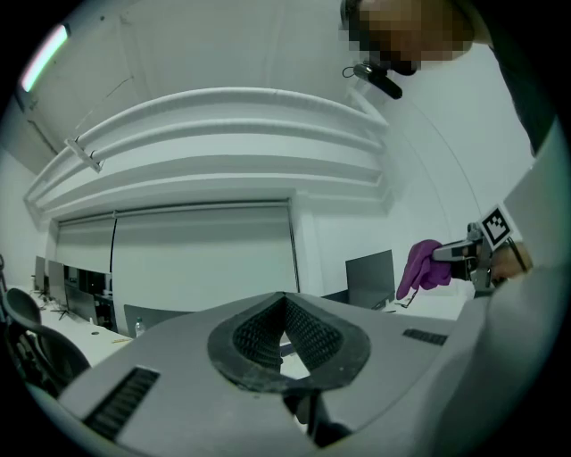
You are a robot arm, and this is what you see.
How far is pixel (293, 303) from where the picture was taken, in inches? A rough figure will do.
About 4 inches.
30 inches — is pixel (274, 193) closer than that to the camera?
No.
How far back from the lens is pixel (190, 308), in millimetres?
About 799 millimetres.
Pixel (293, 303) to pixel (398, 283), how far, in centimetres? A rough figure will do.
About 159 centimetres.
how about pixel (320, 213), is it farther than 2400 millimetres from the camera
No.
